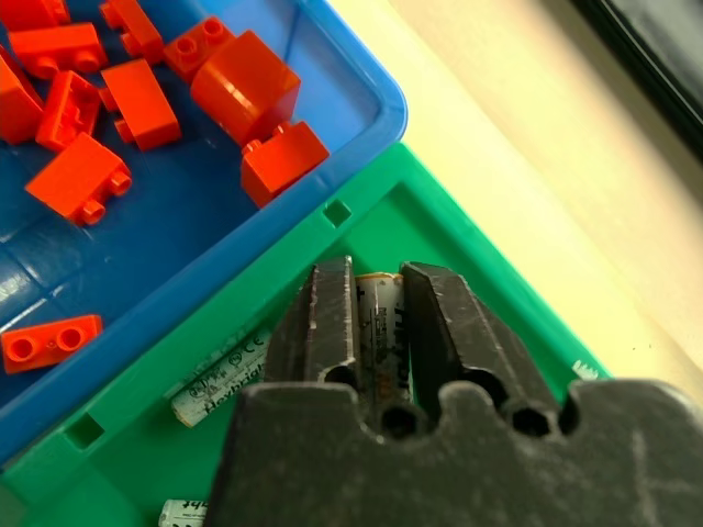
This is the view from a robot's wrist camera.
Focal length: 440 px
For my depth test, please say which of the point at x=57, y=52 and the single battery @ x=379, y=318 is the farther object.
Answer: the point at x=57, y=52
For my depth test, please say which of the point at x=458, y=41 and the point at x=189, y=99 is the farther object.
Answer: the point at x=458, y=41
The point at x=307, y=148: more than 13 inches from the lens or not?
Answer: no
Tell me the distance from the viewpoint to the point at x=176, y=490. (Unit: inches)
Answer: roughly 6.4 inches
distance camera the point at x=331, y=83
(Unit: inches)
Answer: roughly 6.9 inches
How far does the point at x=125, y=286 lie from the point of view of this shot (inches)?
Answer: roughly 6.7 inches
